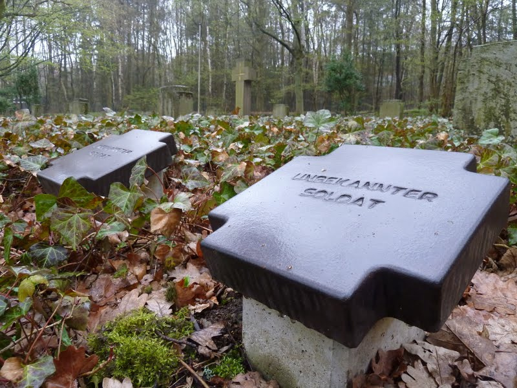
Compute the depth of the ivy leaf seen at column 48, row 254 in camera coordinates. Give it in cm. 76.1 centimetres
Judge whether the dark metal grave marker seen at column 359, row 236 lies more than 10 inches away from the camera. yep
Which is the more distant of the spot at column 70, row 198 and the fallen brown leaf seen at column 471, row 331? the spot at column 70, row 198
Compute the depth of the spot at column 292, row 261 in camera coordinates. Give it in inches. 20.9 inches
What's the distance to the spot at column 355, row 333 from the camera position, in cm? 49.8 centimetres
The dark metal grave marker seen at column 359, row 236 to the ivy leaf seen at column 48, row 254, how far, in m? 0.496 metres
